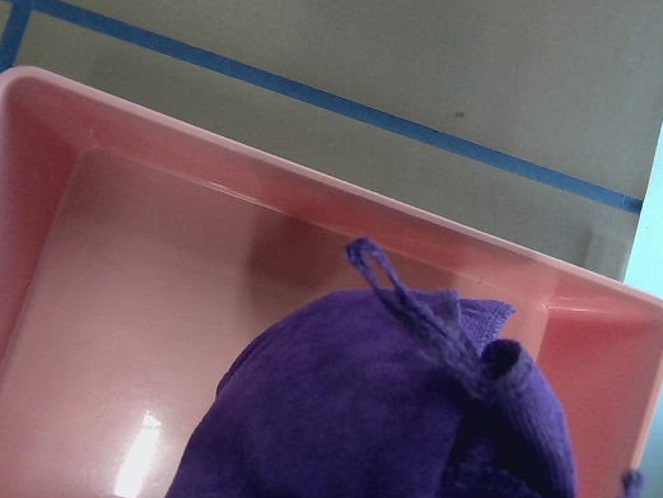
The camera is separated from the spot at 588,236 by 0.393 m.
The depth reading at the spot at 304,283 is 0.356 m.
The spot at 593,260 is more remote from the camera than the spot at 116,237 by 0.055 m.
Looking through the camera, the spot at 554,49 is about 0.390 m away.
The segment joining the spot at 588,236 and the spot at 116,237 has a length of 0.301 m.
